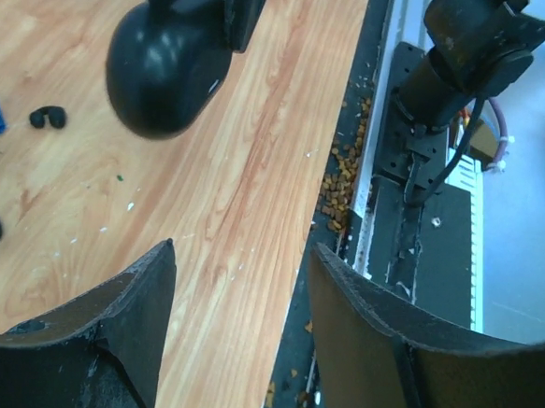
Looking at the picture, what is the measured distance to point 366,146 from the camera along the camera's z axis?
1.322 ft

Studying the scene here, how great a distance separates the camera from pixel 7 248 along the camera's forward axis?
0.254 meters

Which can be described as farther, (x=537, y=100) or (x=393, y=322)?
(x=537, y=100)

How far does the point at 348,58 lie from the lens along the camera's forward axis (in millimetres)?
454

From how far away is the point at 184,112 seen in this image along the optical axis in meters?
0.109

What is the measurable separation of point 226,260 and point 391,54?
0.331 metres

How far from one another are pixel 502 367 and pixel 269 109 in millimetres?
355

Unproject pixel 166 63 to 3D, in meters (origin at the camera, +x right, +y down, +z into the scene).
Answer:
(-0.026, -0.035, 0.099)

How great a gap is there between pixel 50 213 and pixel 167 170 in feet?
0.299

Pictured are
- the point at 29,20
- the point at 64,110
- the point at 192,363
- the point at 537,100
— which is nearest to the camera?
the point at 192,363

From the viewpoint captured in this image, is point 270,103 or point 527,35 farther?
point 270,103

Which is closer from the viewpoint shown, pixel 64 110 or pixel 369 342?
pixel 369 342

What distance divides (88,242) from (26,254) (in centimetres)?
3.9

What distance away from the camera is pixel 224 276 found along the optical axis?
0.294 metres

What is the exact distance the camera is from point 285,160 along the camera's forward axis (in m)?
0.361

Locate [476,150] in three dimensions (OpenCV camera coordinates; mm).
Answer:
(218, -57, 447)

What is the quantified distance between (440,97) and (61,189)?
0.340m

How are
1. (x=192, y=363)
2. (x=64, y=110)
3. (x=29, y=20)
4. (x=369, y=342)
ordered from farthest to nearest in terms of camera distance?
(x=29, y=20), (x=64, y=110), (x=192, y=363), (x=369, y=342)

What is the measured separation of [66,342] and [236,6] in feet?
0.347

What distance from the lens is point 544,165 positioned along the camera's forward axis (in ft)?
1.557

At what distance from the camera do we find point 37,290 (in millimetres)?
249

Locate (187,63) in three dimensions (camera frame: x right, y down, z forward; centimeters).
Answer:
(-2.2, -3.7, 10.4)

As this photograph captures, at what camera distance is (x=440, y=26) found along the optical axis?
1.131ft
